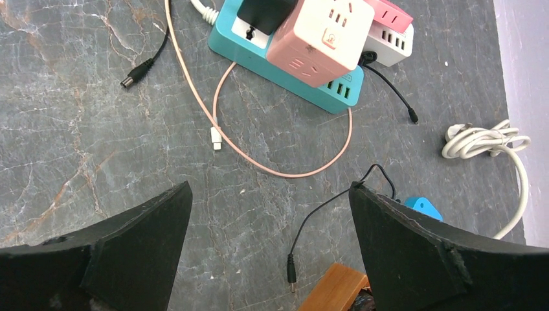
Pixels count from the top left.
Please identify whether the teal power strip seen at 285,78 or the pink cube adaptor seen at 320,39 is closer to the gripper's fingertips. -> the pink cube adaptor
Which lateral direction should the end effector move to line up with the thin black lead seen at 291,271? -> right
Does the teal power strip seen at 285,78 need to move down or up in the image so that it reaches the thin black lead seen at 291,271? -> down
